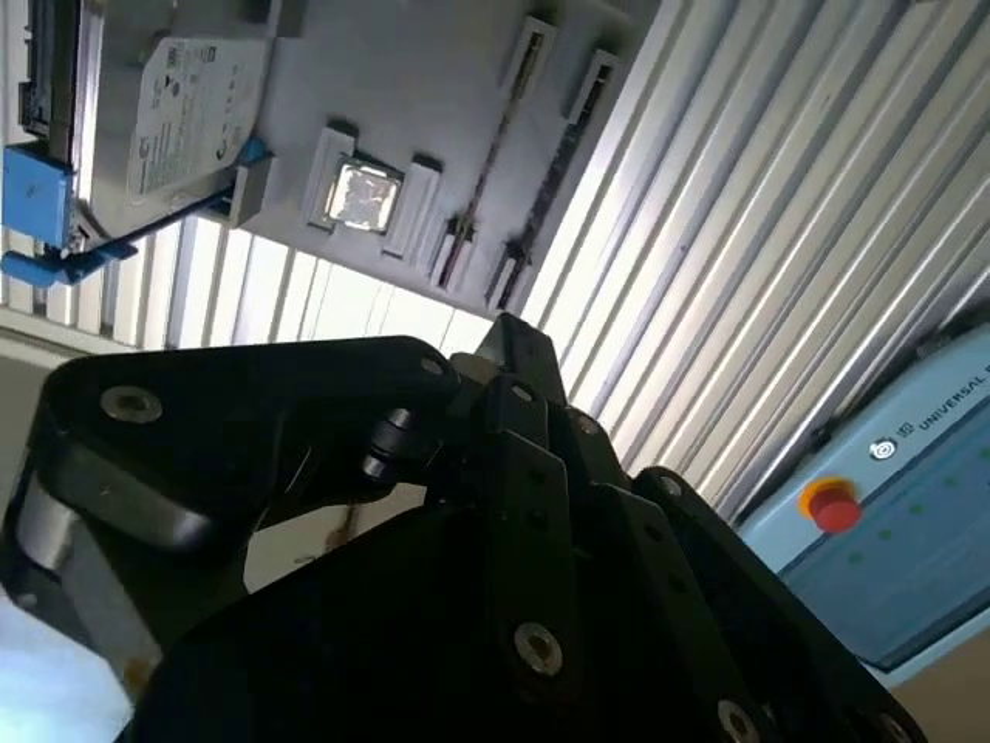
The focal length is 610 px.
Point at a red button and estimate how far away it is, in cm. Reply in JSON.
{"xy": [837, 503], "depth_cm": 39.8}
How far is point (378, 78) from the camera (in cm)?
31.0
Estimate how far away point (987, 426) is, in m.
0.384
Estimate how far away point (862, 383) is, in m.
0.407
